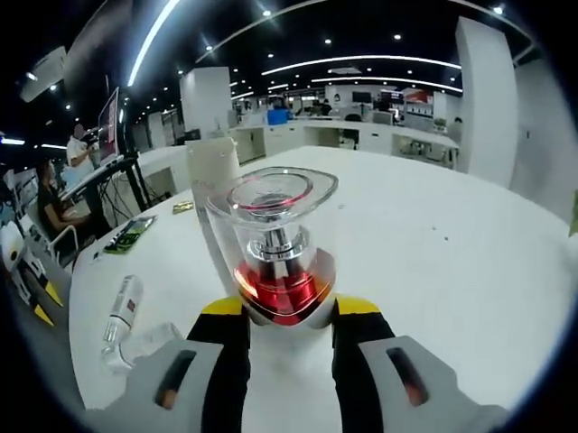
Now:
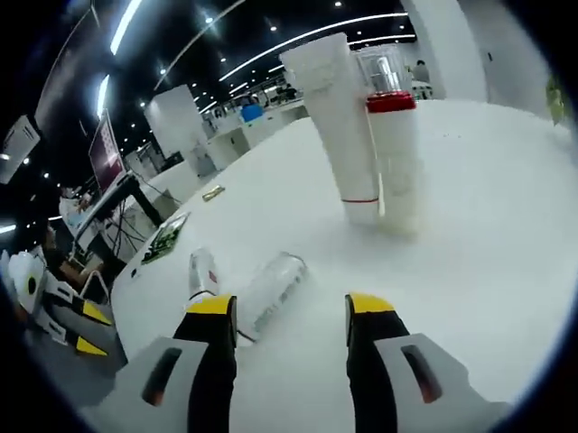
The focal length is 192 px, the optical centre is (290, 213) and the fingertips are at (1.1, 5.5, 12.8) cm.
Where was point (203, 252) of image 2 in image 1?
[135, 278]
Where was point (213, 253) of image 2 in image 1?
[146, 280]
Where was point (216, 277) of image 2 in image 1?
[135, 306]
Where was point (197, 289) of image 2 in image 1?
[116, 311]
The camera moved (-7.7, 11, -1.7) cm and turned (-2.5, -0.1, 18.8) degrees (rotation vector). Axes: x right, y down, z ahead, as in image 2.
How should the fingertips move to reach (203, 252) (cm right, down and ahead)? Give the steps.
Match in image 1: (135, 278)
Lens distortion: too large to triangulate
Depth ≈ 22.2 cm
Right of the camera ≈ -11.0 cm
Down from the camera ≈ 5.0 cm
Offset = (right, down, depth) − fingertips = (-11.0, 5.0, 22.2) − (1.1, 5.5, 12.8) = (-12.1, -0.5, 9.4) cm
Would the fingertips close on that exact spot? no
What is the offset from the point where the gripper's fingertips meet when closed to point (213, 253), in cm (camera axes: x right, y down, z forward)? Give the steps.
Match in image 1: (146, 280)
Lens distortion: too large to triangulate
Depth ≈ 25.5 cm
Right of the camera ≈ -11.0 cm
Down from the camera ≈ 5.9 cm
Offset = (right, down, depth) − fingertips = (-11.0, 5.9, 25.5) − (1.1, 5.5, 12.8) = (-12.1, 0.4, 12.7) cm
Would the fingertips close on that exact spot? no
